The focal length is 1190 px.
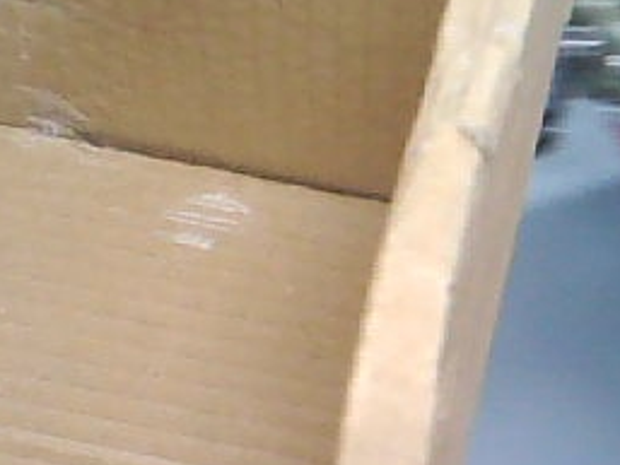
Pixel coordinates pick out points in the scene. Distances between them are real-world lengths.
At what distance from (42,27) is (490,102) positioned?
0.795 ft

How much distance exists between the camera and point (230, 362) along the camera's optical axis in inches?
12.62

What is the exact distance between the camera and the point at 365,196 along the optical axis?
350mm

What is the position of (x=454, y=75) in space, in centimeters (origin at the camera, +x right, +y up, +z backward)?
(1.4, 1.5, -11.6)

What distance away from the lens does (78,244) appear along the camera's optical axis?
0.344 metres

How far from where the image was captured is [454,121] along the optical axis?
0.375ft

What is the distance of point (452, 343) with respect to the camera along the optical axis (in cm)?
11.2

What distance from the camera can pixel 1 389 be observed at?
1.038ft

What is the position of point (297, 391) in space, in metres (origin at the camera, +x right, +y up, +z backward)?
(-0.003, -0.043, -0.316)

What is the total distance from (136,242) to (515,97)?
0.232 meters

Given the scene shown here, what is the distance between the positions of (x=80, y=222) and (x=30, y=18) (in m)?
0.059

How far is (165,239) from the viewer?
0.344m

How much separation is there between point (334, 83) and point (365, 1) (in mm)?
33

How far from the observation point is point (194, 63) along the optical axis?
1.084ft

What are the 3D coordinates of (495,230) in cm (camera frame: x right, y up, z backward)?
(2.3, 0.0, -14.7)

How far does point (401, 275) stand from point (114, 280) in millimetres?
237

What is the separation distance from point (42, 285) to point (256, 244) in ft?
0.202

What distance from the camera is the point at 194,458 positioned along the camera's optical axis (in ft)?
0.995
